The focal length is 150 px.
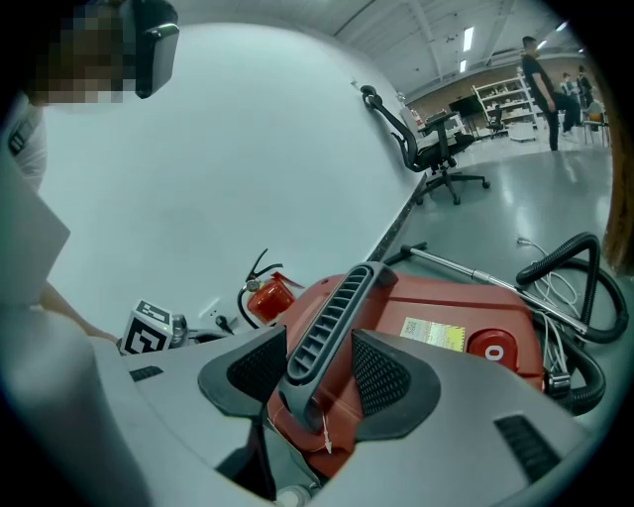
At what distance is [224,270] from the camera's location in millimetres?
427

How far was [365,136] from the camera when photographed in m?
0.90

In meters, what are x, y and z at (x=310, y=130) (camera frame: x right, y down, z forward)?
(-0.054, -0.622, 0.630)

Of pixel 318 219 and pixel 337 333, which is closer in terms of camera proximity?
pixel 337 333

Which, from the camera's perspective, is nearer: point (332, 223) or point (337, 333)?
point (337, 333)

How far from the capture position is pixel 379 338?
0.277 feet

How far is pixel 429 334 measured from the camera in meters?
0.09

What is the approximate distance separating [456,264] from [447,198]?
0.95 m

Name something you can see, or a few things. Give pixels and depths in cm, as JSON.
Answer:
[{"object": "red vacuum cleaner", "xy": [446, 308], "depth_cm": 9.1}]

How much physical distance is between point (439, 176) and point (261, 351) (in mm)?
1707

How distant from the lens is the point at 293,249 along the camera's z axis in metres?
0.57

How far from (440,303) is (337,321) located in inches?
3.26

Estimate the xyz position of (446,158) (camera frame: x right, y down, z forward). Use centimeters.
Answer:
(95.8, -72.2, 83.0)

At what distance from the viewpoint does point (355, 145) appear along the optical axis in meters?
0.82

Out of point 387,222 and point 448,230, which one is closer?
point 448,230

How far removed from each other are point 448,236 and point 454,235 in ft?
0.11

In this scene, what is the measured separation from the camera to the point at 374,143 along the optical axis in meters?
0.96

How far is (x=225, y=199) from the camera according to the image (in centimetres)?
43.1
